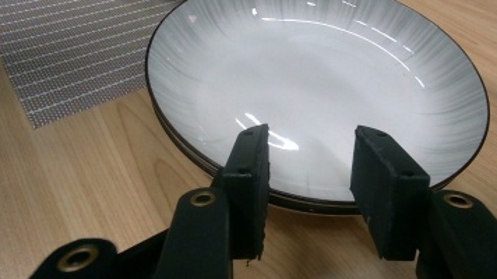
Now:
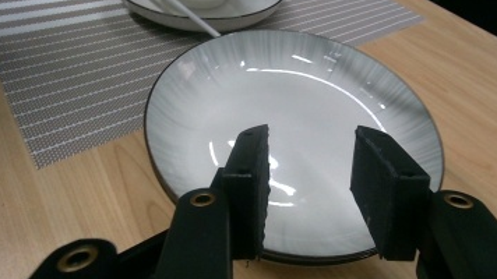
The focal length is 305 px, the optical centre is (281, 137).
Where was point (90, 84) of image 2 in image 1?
[89, 44]
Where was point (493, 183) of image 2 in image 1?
out of view
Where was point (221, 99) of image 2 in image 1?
[230, 52]
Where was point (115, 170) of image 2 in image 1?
[118, 128]
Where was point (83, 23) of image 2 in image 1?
out of view
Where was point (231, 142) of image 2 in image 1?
[243, 95]
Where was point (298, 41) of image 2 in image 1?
out of view
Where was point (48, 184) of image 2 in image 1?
[46, 143]
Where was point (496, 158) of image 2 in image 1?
out of view
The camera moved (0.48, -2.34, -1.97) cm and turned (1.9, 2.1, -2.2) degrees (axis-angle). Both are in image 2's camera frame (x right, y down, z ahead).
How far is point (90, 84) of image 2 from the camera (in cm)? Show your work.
Same point in image 1: (89, 44)
Lens distortion: small
Corrected for the turn = (89, 44) rotated by (-1.9, -2.1, 2.2) degrees = (79, 45)
Shift in y = 45 - 84 = -39 px
Pixels from centre = 45 - 137 = -92 px
Depth = (focal length · move down - pixels from centre · move ahead) / shift = (305 · (-2.34) - (-92) · (-1.97)) / (-39) = (-713.7 - 181.24) / (-39) = -894.94 / (-39) = 22.9 cm
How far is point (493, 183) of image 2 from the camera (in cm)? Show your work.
Same point in image 1: out of view, so can't triangulate
Estimated depth ≈ 22.9 cm
